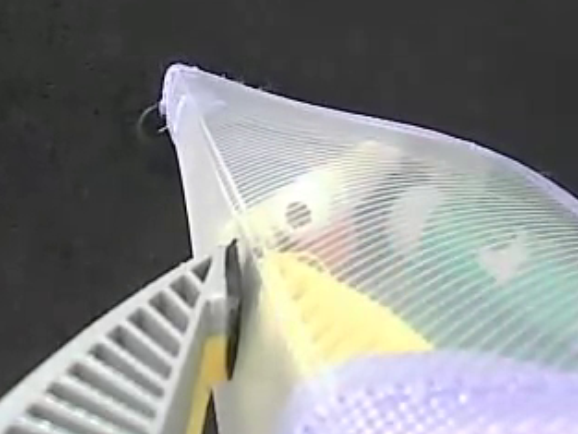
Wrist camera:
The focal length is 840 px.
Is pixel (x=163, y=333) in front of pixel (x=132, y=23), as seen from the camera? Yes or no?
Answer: yes
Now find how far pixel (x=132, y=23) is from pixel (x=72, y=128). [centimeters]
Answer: Around 4.2 centimeters.
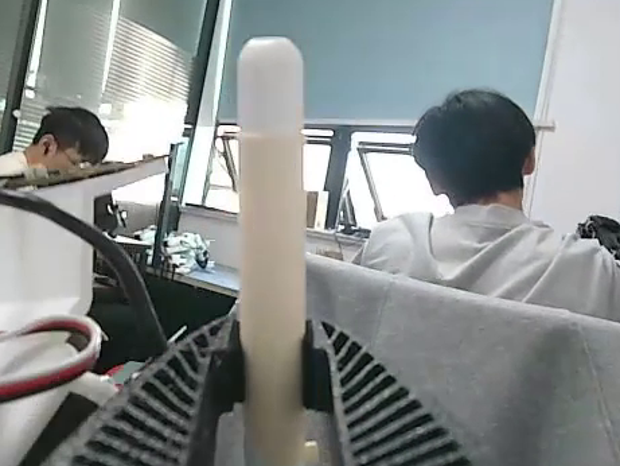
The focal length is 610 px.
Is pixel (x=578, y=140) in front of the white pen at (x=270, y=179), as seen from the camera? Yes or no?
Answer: no
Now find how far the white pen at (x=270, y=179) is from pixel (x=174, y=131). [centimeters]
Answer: Around 331.4 centimeters.
